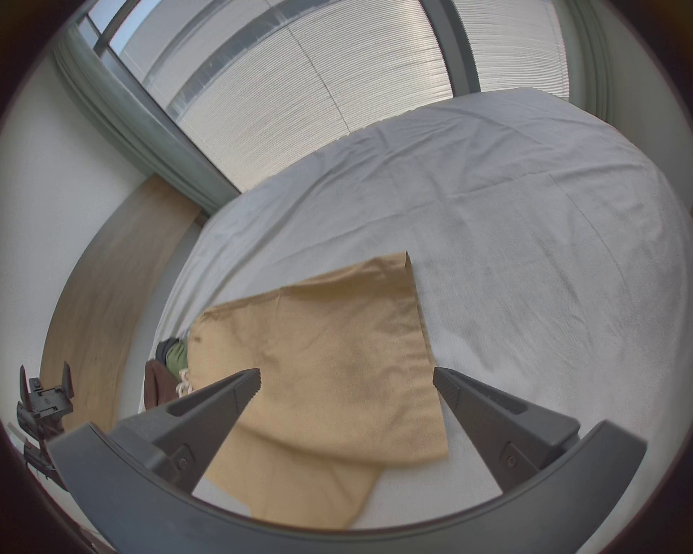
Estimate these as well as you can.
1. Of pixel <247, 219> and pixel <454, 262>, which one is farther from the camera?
Pixel <247, 219>
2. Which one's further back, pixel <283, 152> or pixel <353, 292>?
Pixel <283, 152>
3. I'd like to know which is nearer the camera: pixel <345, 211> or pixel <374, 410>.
Pixel <374, 410>
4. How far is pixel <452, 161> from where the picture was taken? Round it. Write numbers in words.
Thirty-one centimetres
